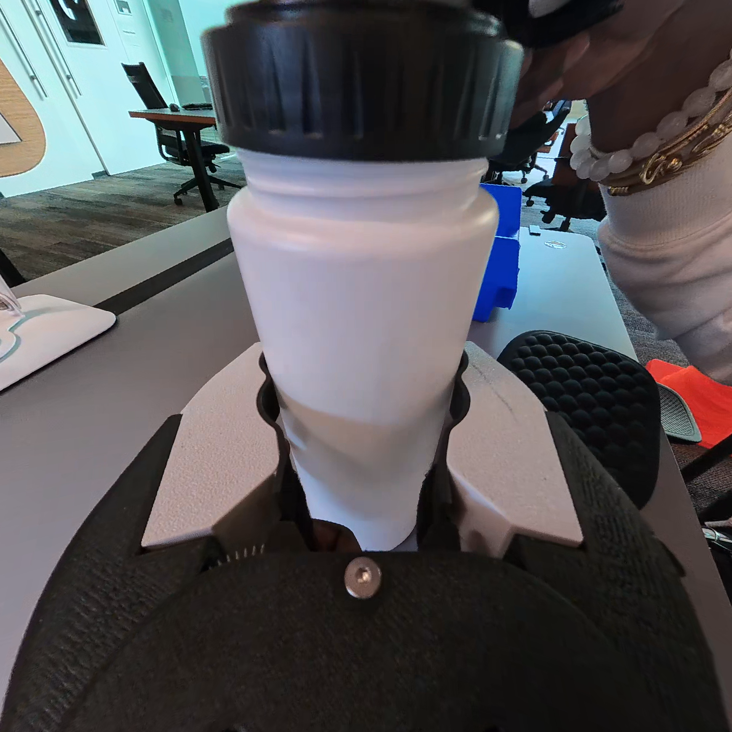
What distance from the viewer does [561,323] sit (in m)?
0.36

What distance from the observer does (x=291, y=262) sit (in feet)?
0.21

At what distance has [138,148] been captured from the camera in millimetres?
4088

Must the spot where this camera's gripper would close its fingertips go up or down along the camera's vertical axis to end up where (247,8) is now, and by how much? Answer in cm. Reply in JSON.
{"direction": "up", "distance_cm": 4.6}

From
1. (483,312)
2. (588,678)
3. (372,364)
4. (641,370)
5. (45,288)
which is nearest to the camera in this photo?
(588,678)

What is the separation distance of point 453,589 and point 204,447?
0.207ft

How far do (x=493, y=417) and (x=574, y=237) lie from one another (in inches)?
25.59

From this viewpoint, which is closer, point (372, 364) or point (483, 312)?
point (372, 364)

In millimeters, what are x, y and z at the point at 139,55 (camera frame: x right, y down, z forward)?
(-2846, -3911, 3863)

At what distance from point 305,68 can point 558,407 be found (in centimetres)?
26.5

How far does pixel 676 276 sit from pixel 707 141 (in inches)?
3.51

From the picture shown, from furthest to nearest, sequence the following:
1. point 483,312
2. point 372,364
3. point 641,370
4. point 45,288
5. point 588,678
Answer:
point 45,288 → point 483,312 → point 641,370 → point 372,364 → point 588,678

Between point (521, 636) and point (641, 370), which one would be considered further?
point (641, 370)

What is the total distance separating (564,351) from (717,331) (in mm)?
96

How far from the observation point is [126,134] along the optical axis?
3928 millimetres

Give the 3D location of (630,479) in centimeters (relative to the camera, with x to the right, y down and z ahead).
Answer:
(17.5, 7.5, 20.3)

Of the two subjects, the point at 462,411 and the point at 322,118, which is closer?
the point at 322,118

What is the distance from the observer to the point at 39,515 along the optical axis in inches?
7.76

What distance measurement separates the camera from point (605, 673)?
4.0cm

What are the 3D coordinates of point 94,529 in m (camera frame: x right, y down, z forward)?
(-0.053, 0.032, 0.060)

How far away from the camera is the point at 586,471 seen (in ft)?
0.23

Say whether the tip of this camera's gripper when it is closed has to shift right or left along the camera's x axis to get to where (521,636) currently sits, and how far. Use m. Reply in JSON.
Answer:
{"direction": "right", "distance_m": 0.022}

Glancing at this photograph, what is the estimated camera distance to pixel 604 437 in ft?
0.73

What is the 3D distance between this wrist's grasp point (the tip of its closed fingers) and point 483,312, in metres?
0.25

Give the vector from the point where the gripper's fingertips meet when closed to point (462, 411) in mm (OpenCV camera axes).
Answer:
(31, 24, -47)

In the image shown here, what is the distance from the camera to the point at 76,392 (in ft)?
0.91

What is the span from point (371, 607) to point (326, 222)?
0.221ft
